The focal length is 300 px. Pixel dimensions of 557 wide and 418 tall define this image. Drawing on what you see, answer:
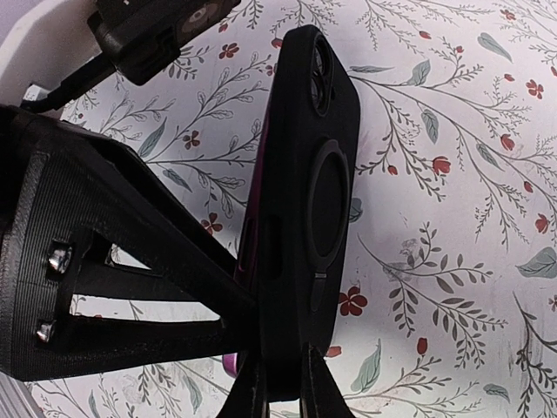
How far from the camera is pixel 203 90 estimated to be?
0.204 metres

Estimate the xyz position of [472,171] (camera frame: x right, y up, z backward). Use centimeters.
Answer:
(11.3, 2.1, -14.9)

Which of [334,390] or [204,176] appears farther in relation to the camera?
[204,176]

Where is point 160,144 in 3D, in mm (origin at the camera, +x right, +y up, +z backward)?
(-87, 46, -201)

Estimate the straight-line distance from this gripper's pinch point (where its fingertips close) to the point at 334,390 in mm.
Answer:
33

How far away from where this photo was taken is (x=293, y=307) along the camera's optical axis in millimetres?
84

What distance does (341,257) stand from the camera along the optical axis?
15.1 centimetres

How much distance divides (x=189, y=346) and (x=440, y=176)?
15.3 cm

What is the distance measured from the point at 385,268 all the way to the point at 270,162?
93mm

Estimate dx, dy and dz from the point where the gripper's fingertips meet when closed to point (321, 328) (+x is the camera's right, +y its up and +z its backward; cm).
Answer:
(1.8, -0.3, -3.3)

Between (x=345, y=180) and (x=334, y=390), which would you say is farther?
(x=345, y=180)

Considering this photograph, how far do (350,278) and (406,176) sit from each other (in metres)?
0.066

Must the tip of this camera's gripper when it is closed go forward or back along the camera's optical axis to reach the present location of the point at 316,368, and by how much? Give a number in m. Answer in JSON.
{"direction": "back", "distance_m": 0.020}

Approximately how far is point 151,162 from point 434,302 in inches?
8.01

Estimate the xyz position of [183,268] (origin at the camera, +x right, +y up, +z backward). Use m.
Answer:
(-0.024, -0.015, -0.071)

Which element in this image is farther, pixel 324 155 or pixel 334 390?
pixel 324 155

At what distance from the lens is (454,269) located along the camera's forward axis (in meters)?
0.141

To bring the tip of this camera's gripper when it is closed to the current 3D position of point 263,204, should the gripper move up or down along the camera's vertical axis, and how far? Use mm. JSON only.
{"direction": "up", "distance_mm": 53}

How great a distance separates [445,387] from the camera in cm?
12.6

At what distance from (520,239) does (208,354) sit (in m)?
0.173

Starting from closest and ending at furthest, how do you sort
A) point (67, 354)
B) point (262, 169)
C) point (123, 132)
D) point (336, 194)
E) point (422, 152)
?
point (67, 354) → point (262, 169) → point (336, 194) → point (422, 152) → point (123, 132)

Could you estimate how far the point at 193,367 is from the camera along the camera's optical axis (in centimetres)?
16.0

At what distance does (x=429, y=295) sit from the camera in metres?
0.141

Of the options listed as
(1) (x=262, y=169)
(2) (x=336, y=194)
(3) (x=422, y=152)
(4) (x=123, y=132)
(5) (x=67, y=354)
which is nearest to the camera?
(5) (x=67, y=354)

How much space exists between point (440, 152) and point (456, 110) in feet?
0.112

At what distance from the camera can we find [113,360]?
66 mm

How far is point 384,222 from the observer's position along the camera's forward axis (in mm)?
155
